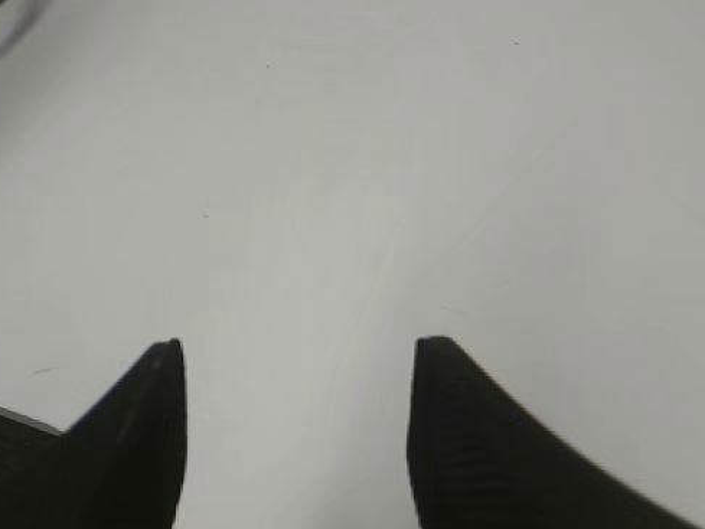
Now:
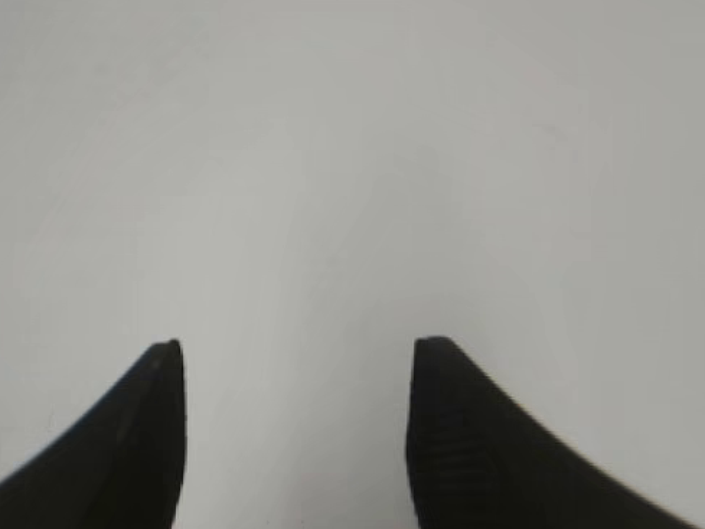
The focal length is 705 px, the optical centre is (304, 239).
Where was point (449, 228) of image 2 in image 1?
[584, 306]
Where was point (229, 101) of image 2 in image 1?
[387, 128]
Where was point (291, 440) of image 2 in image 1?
[370, 478]
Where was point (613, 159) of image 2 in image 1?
out of view
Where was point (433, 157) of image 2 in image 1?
[584, 228]
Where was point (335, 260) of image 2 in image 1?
[455, 309]
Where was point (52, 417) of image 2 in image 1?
hidden
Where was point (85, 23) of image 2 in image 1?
[269, 28]
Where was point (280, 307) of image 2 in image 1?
[389, 342]
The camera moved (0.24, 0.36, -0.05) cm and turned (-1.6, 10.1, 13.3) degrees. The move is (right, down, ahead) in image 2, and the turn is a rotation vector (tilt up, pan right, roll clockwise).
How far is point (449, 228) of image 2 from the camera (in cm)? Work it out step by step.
Match in image 1: (584, 306)
Lens distortion: small
With the camera's turn undone = (584, 306) rotated by (1.6, -10.1, -13.3) degrees = (454, 235)
Shift in y = 235 - 228 = 7 px, too small to triangulate
Depth ≈ 41.5 cm
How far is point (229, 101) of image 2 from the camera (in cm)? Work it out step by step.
Match in image 1: (387, 128)
Lens distortion: small
With the camera's turn undone = (387, 128) rotated by (1.6, -10.1, -13.3) degrees = (233, 106)
Shift in y = 106 - 101 = 5 px, too small to triangulate
Depth ≈ 47.3 cm
